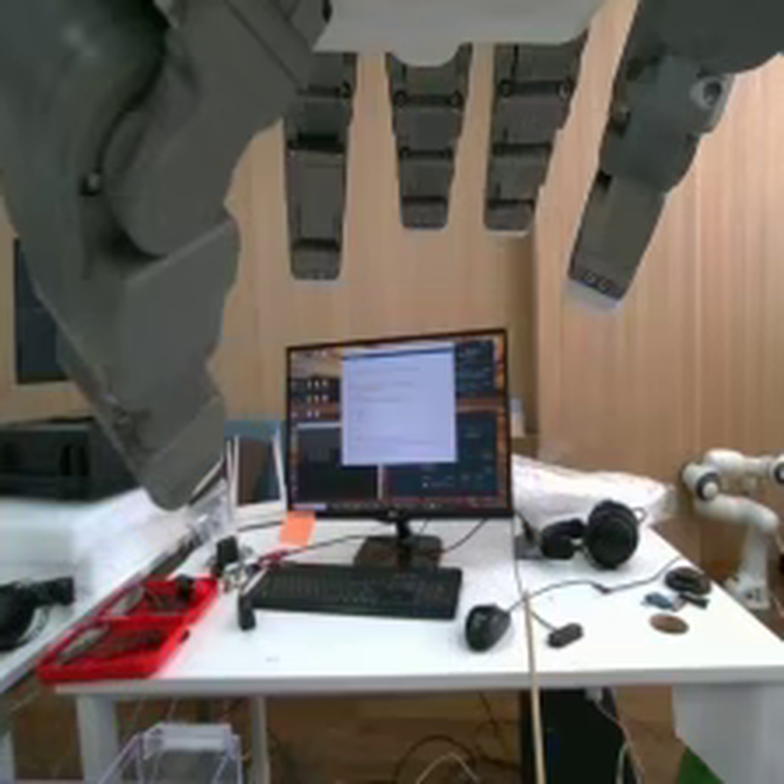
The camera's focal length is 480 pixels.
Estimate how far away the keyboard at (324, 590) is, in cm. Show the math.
Physical span ≈ 42.5 cm
Edges: (253, 588), (456, 594)
Span in pixels = √((456 − 253)² + (594 − 588)²) = 203 px
Depth = focal length × physical span ÷ span in pixels = 480 × 42.5 ÷ 203 = 100.5 cm
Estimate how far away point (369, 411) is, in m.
1.147
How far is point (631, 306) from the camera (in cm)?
253.5
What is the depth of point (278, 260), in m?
2.809
